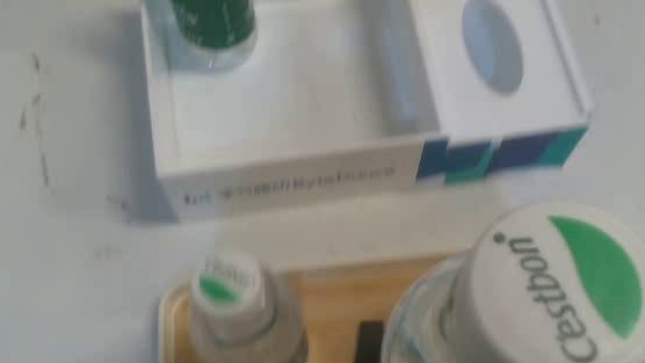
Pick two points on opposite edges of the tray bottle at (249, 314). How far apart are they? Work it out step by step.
Actual size ~ 5.7 cm
Edge pixels: (190, 322), (299, 309)
Size in the image = sqrt((299 - 190)**2 + (322 - 309)**2) = 110 px
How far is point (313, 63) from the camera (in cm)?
57.8
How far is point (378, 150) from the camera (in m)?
0.471
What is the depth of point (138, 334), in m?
0.491
